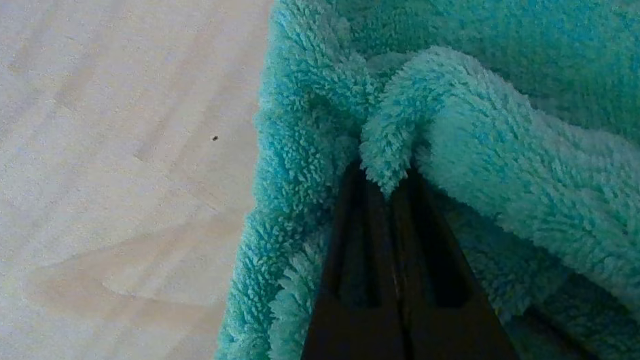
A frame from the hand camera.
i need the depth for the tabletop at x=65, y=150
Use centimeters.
13.3 centimeters

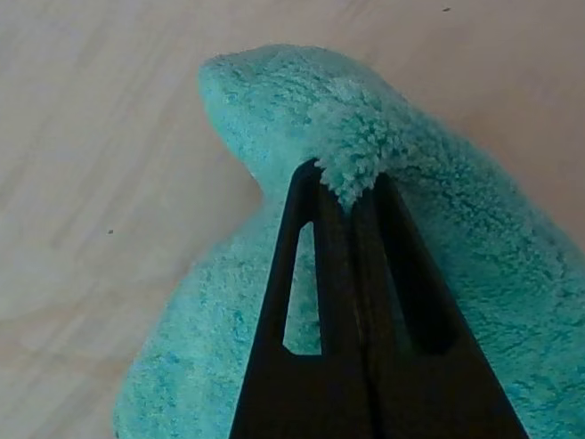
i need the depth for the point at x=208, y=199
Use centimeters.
23.4 centimeters

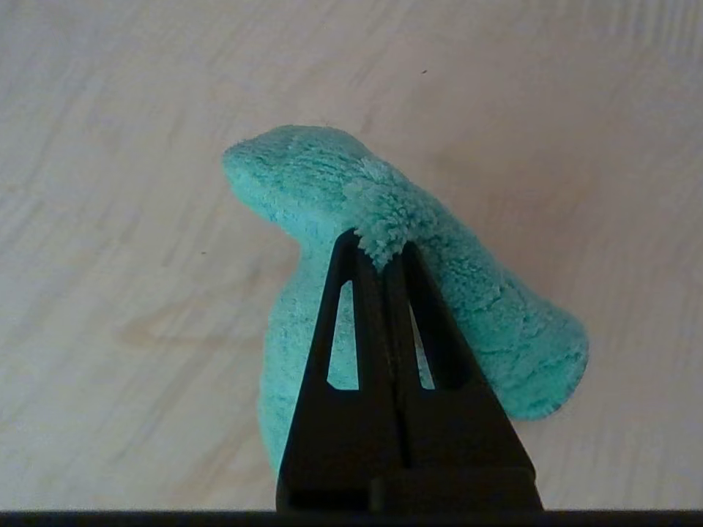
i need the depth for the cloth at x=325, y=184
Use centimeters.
14.2 centimeters

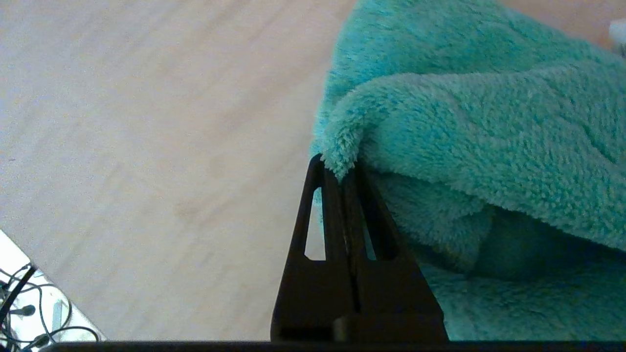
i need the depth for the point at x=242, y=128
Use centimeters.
15.4 centimeters

